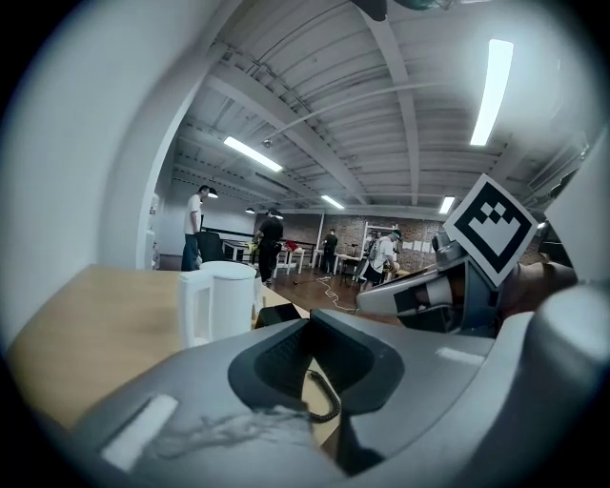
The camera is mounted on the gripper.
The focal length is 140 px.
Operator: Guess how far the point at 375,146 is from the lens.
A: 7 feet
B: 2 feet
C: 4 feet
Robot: A
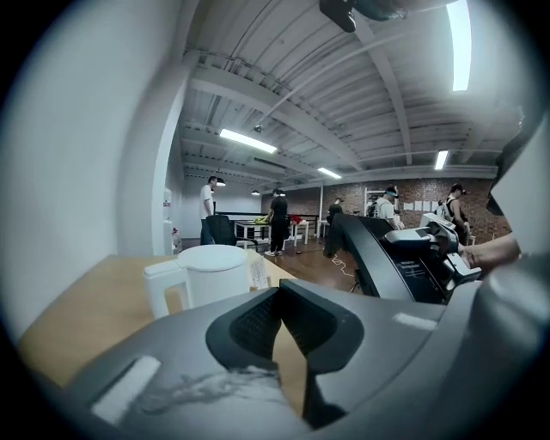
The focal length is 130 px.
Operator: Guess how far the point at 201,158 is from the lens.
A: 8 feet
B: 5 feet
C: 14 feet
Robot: C
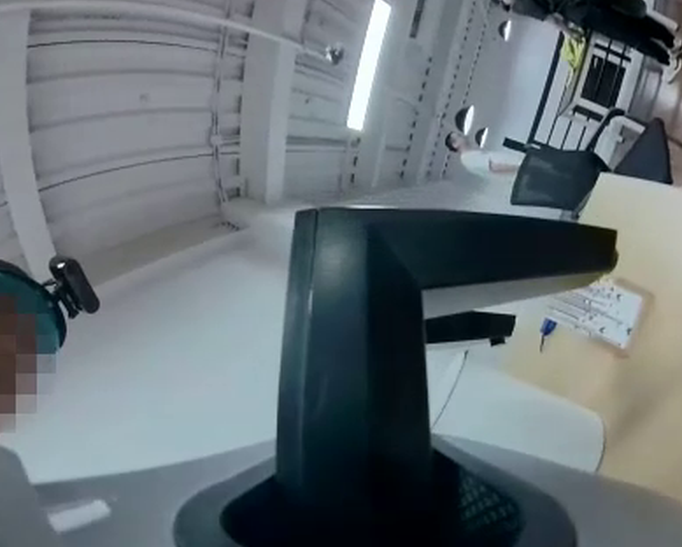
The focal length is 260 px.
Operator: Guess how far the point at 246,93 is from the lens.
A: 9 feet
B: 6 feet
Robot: B
